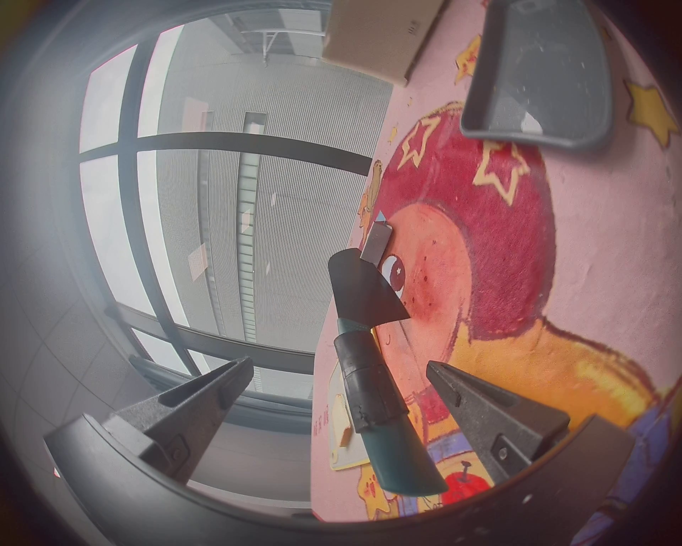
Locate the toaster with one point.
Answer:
[381,32]

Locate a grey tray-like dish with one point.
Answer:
[540, 71]

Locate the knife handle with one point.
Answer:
[368, 387]

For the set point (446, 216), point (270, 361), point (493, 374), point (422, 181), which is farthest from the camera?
point (270, 361)

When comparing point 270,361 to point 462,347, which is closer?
point 462,347

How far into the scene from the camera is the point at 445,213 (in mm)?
135

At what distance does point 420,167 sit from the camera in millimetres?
182

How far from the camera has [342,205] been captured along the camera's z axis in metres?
0.819

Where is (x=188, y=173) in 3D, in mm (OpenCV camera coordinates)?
(-724, -477, 657)

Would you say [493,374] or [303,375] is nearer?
[493,374]

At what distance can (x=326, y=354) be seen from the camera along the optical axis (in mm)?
535

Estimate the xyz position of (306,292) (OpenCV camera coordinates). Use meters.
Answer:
(-0.203, 0.114, 1.088)

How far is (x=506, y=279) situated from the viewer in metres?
0.077

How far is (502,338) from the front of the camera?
7.2cm

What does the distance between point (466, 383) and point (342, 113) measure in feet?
2.743

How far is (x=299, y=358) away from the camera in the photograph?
139.8 centimetres

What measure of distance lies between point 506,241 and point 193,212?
112.7cm

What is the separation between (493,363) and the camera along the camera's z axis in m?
0.074

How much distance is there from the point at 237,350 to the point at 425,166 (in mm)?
1606

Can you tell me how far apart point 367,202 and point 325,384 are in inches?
18.82
